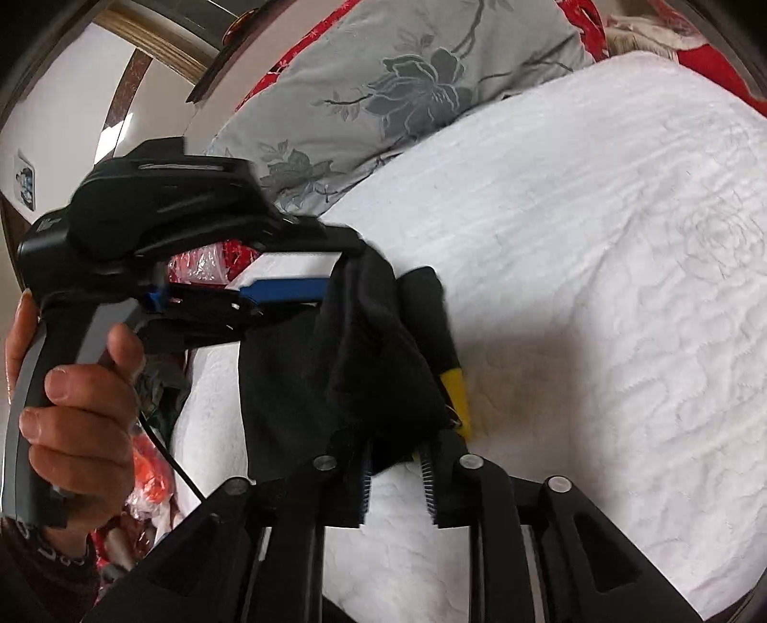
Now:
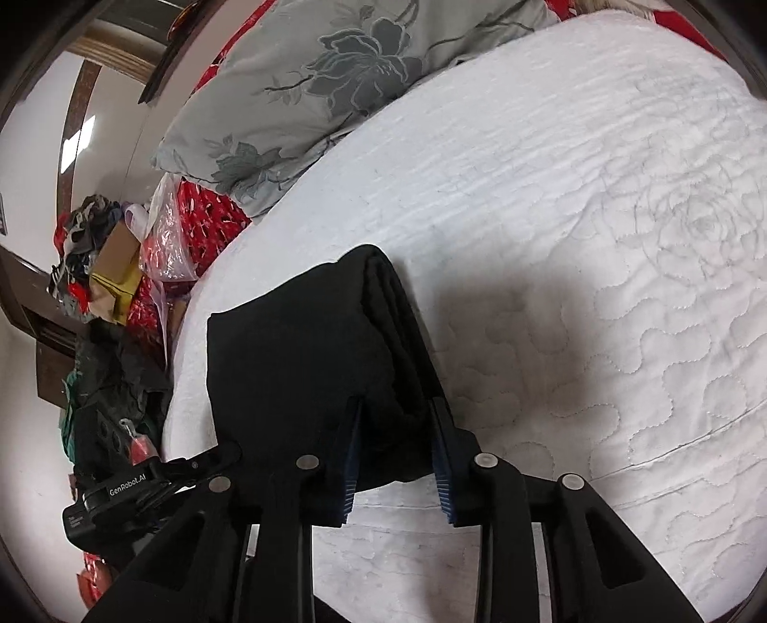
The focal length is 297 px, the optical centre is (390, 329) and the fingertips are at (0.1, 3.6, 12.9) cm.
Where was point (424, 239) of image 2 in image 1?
[487, 246]
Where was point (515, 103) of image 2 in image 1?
[562, 136]
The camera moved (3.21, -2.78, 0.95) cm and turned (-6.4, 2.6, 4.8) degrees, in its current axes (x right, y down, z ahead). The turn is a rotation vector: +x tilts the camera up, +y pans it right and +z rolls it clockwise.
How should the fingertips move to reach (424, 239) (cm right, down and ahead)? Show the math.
Match in image 1: (487, 246)
Lens distortion: too large to triangulate
Depth by eye ≈ 17.6 cm
Right of the camera ≈ 2.1 cm
Down from the camera ≈ -5.5 cm
Offset = (right, down, depth) - fingertips = (2.1, -5.5, 17.6) - (0.1, 3.6, 12.9) = (2.0, -9.1, 4.7) cm
Would closing now pinch that exact spot? no
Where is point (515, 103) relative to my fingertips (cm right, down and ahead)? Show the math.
Match in image 1: (562, 136)
Lens distortion: too large to triangulate
Depth by eye ≈ 16.4 cm
Right of the camera ≈ 9.7 cm
Down from the camera ≈ -17.5 cm
Offset = (right, down, depth) - fingertips = (9.7, -17.5, 16.4) - (0.1, 3.6, 12.9) = (9.6, -21.1, 3.5) cm
Would closing now pinch that exact spot? no
